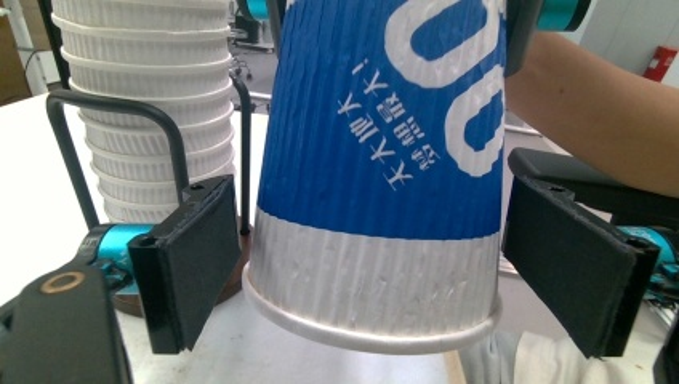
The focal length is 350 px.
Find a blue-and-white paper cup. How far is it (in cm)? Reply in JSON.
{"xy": [370, 276], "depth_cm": 7.6}
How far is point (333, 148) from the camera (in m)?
0.08
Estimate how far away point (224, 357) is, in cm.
19.0
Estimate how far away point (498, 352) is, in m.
0.30
